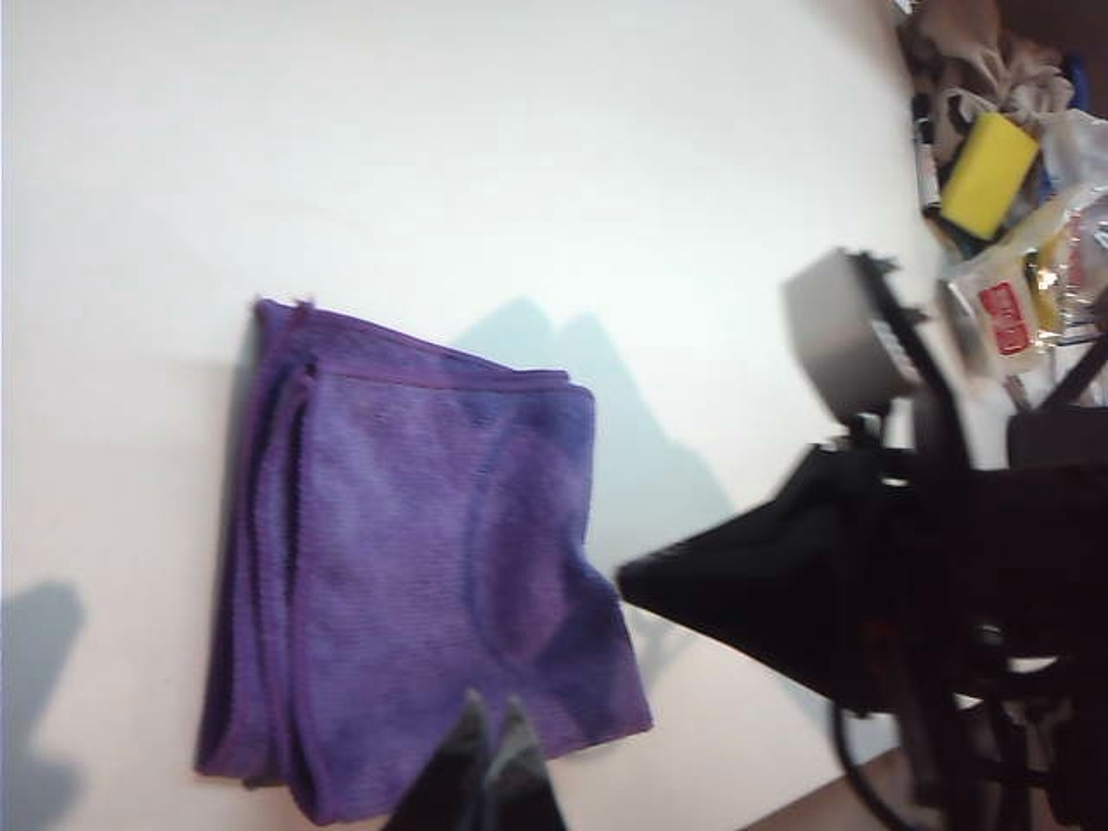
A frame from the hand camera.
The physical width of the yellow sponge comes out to three inches.
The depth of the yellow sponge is thirty-one inches.
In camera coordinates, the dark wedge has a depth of eleven inches.
